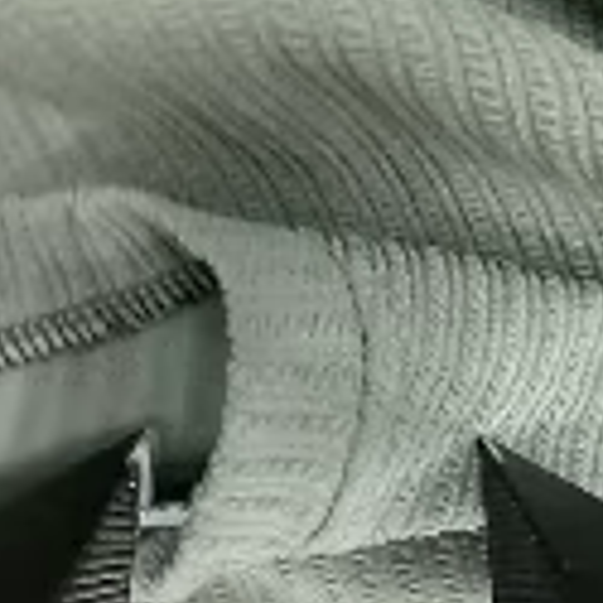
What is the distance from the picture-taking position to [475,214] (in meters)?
0.141

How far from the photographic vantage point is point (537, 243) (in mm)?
142

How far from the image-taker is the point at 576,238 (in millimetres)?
142

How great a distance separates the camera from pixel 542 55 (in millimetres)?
133
